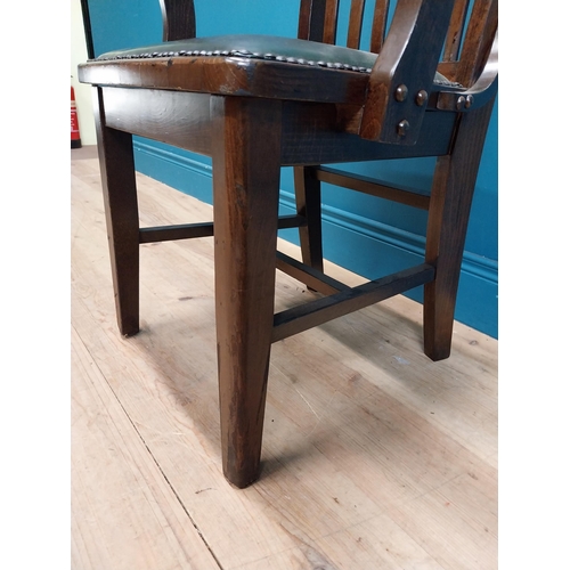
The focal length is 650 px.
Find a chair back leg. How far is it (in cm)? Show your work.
Position in the image: (452, 228)
Edges: (431, 358), (470, 112)
Size in pixels = √((470 - 431)² + (358 - 112)²) = 249 px
True size ≈ 40.9 cm
Distance from the camera = focal length × true size / size in pixels = 650 × 40.9 / 249 = 106.8 cm
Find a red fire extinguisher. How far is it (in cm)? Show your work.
Position in the image: (74, 123)
Edges: (72, 86), (76, 147)
Size in pixels = √((76 - 72)² + (147 - 86)²) = 61 px
True size ≈ 34.1 cm
Distance from the camera = focal length × true size / size in pixels = 650 × 34.1 / 61 = 363.4 cm
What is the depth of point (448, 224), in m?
1.068
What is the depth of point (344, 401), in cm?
105.5
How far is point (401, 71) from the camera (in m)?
0.749
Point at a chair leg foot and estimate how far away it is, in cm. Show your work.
Position in the image: (245, 271)
Edges: (242, 487), (249, 100)
Size in pixels = √((249 - 242)² + (487 - 100)²) = 387 px
True size ≈ 45.7 cm
Distance from the camera = focal length × true size / size in pixels = 650 × 45.7 / 387 = 76.8 cm
